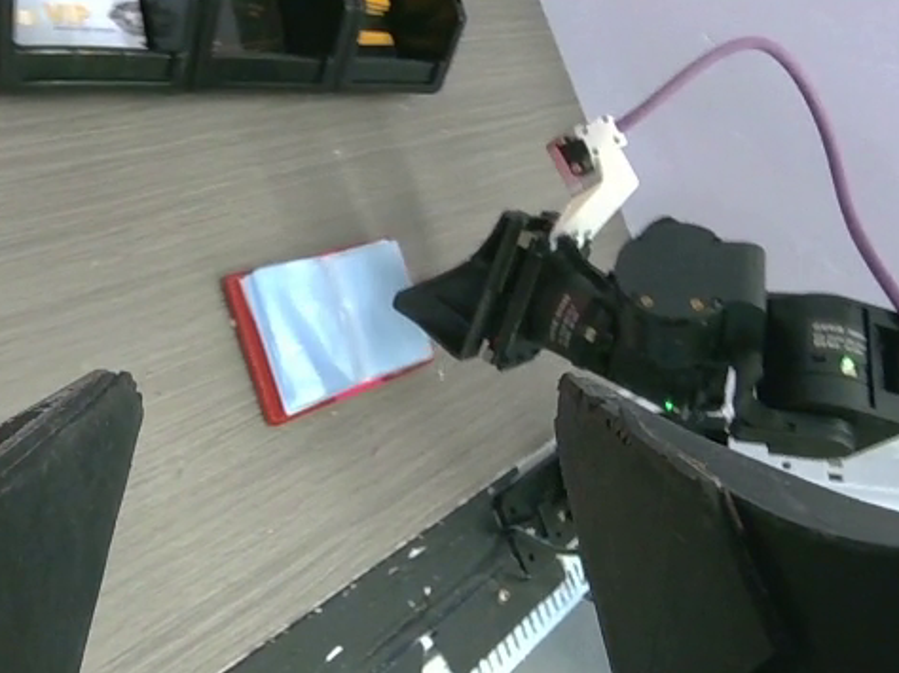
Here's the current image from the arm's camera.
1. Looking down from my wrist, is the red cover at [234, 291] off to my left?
Yes.
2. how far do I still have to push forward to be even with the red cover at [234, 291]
The red cover at [234, 291]: 23.3 centimeters.
